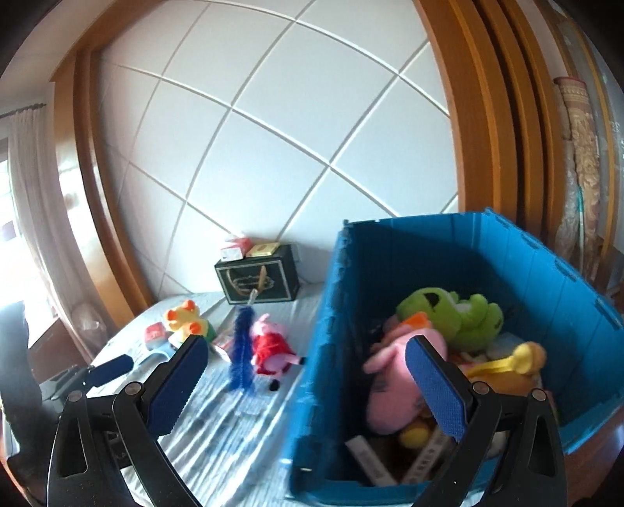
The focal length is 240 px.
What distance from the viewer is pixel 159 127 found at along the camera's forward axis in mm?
753

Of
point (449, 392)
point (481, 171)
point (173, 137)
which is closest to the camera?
point (449, 392)

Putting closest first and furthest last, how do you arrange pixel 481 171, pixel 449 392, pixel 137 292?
1. pixel 449 392
2. pixel 481 171
3. pixel 137 292

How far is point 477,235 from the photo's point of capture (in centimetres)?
51.9

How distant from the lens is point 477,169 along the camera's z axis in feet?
1.858

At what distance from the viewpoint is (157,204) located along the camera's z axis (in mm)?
917

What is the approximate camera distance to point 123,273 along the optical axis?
99.7cm

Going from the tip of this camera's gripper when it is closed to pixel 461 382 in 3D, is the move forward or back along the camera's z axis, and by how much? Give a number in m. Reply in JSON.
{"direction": "back", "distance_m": 0.061}

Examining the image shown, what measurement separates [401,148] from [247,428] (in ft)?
2.978

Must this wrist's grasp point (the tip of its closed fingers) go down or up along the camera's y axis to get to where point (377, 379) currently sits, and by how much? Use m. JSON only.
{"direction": "down", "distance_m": 0.077}

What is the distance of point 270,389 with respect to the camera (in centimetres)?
52.0

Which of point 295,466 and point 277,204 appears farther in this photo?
point 277,204

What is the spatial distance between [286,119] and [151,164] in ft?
2.092

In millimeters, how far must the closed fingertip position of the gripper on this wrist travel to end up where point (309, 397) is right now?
81

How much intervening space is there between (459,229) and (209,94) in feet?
3.126

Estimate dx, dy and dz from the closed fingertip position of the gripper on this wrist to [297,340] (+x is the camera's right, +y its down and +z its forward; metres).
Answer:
(-0.029, 0.179, 0.545)

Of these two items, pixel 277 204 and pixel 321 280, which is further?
pixel 321 280

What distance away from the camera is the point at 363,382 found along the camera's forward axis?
0.822ft

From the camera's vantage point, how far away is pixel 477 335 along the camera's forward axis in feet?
1.073

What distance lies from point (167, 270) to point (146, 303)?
0.236m

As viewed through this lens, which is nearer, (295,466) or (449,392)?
(449,392)

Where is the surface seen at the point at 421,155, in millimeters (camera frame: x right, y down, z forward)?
(388, -373, 684)

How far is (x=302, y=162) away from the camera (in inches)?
30.20

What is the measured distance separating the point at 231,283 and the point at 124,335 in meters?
0.618

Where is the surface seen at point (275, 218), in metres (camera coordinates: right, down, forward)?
(-0.114, -0.173, 0.873)

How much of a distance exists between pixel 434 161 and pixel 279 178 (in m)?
0.548

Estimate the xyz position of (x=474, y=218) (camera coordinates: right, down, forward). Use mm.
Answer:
(436, -122, 509)
